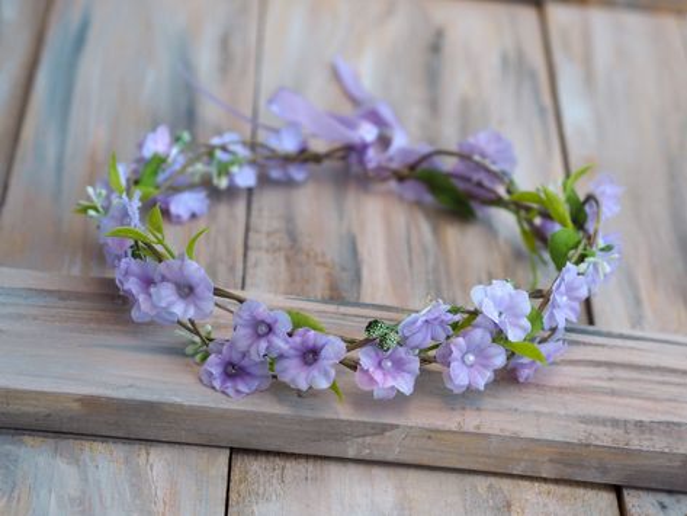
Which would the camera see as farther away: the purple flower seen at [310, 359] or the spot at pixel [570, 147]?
spot at pixel [570, 147]
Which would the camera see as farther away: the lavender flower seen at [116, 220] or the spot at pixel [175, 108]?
spot at pixel [175, 108]
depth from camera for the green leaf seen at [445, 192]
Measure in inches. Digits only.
28.9
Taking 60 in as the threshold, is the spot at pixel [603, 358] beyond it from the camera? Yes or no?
No
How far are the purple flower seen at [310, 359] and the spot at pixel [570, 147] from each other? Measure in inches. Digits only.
8.4
